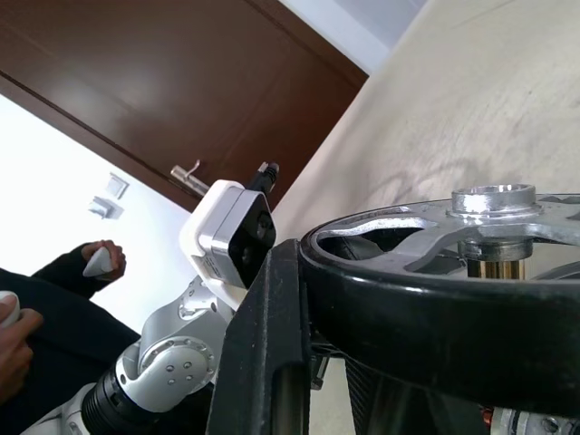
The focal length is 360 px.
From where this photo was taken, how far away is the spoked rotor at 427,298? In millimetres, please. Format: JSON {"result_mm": 56}
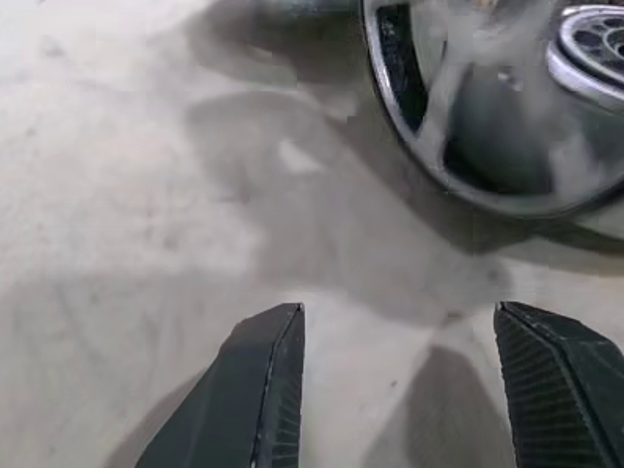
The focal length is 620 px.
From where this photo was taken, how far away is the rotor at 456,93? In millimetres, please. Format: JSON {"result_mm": 112}
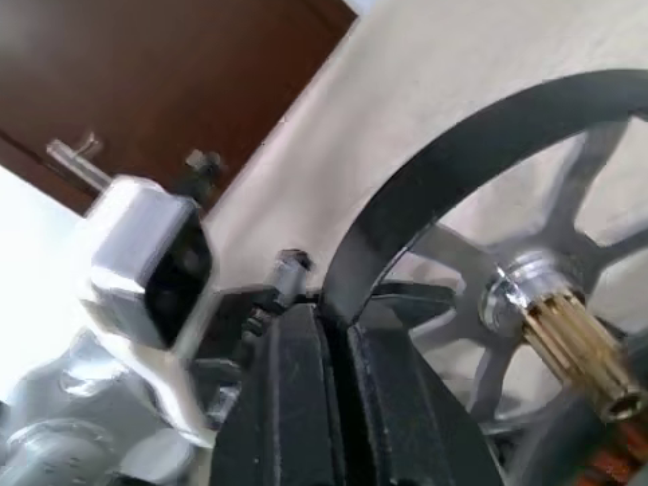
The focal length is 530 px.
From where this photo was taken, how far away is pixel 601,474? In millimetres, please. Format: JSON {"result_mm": 122}
